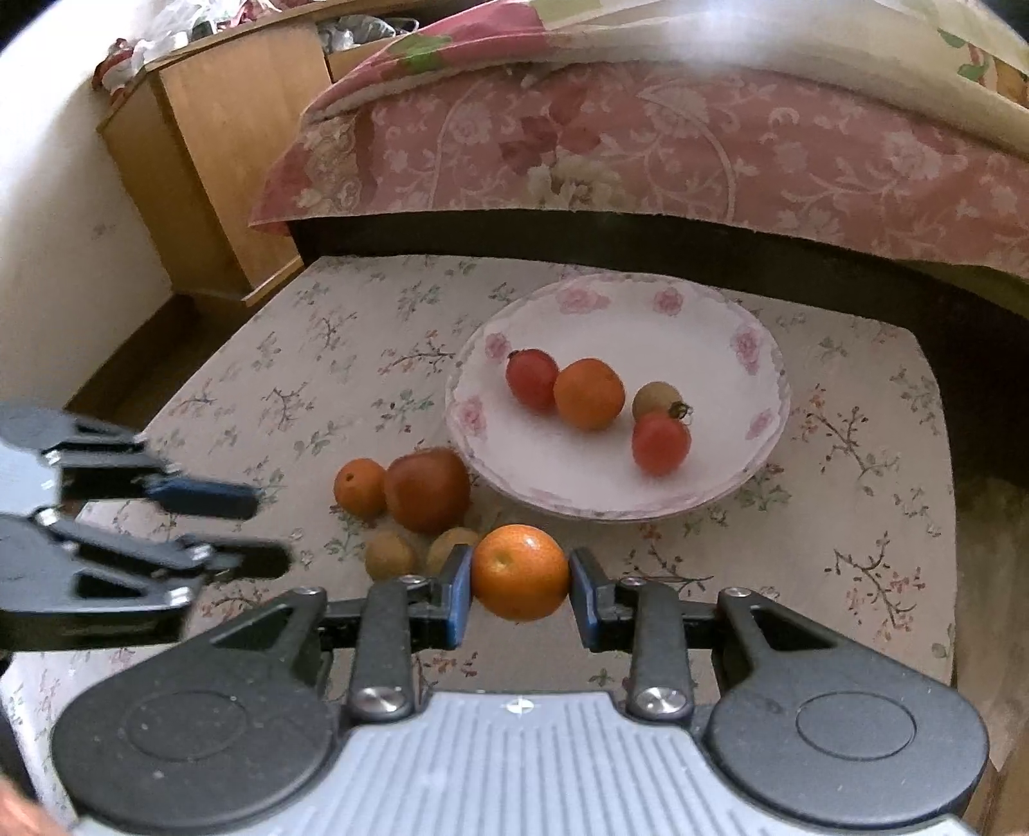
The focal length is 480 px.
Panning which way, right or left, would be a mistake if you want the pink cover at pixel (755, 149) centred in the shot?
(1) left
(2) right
1
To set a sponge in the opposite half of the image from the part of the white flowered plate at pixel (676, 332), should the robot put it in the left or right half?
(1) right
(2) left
2
